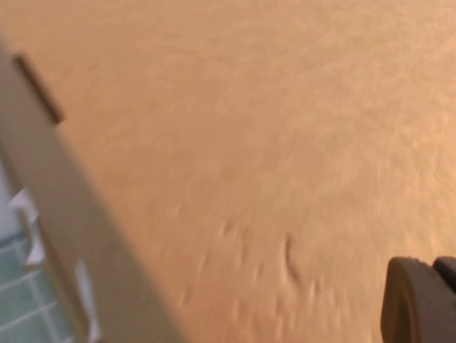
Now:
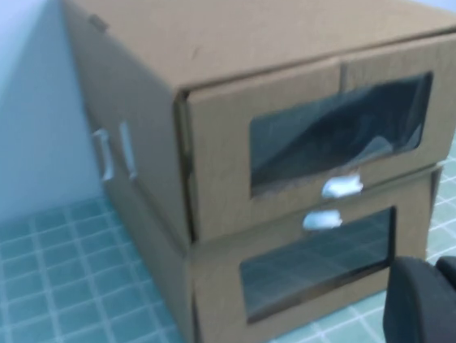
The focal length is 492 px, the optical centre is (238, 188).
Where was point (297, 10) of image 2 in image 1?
[384, 45]
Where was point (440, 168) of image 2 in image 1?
out of view
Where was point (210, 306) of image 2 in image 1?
out of view
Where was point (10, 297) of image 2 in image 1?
out of view
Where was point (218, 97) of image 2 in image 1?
out of view
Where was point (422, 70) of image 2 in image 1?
out of view
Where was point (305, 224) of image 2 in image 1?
out of view
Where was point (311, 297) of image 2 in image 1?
out of view
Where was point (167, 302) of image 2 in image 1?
out of view
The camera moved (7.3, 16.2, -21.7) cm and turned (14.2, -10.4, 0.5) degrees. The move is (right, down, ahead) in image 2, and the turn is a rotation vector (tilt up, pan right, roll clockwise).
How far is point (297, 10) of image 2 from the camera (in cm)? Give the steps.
Match in image 1: (384, 45)
Lens distortion: small
Corrected for the turn = (384, 45) rotated by (-14.2, 10.4, -0.5) degrees = (479, 164)
Disparity in x = 479 − 297 = 182 px
Pixels from centre = 479 − 238 = 241 px
Depth = (focal length × move right − pixels from centre × move ahead) / disparity = (492 × 7.3 − 241 × (-21.7)) / 182 = (3591.6 − (-5229.7)) / 182 = 8821.3 / 182 = 48.5 cm
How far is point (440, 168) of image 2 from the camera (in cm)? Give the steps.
Match in image 1: out of view, so can't triangulate
Depth by eye ≈ 52.0 cm
